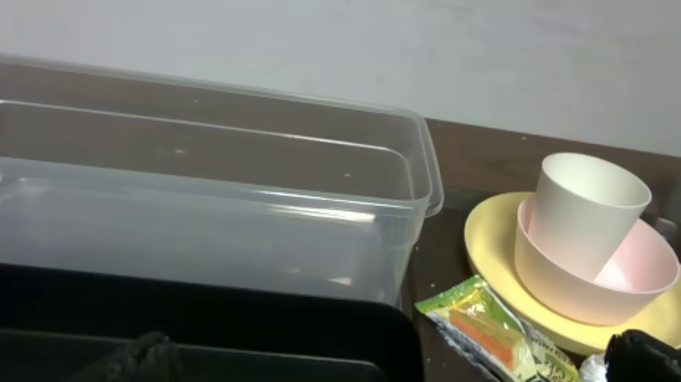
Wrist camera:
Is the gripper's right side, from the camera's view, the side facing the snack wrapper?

yes

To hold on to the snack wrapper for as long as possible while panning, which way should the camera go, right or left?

right

